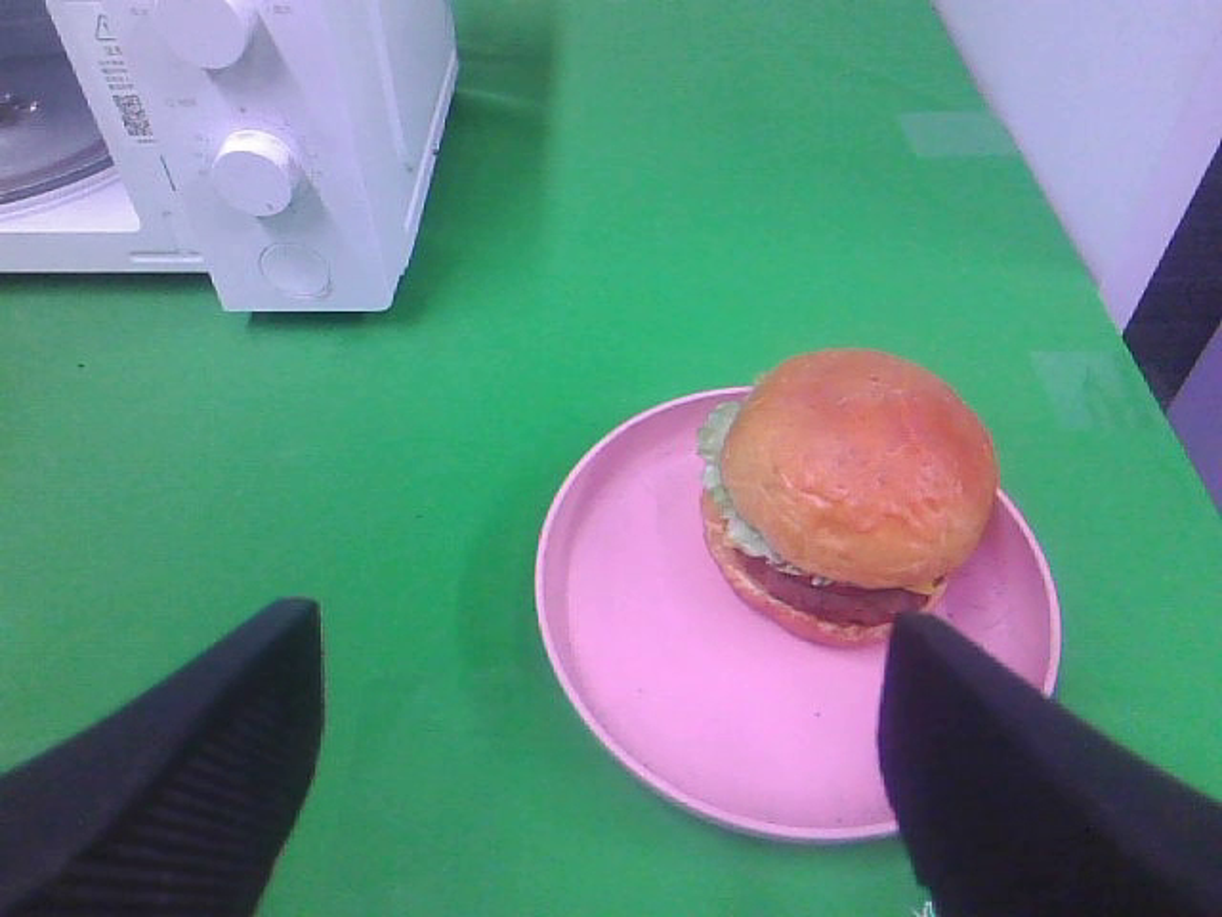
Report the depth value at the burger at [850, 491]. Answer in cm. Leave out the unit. 33.1
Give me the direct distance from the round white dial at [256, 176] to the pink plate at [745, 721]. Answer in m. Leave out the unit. 0.321
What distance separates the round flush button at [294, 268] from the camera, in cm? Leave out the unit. 49.7
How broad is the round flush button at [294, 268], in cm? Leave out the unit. 3.4
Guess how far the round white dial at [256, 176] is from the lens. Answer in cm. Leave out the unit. 44.0
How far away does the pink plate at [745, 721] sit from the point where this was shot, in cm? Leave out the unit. 37.1
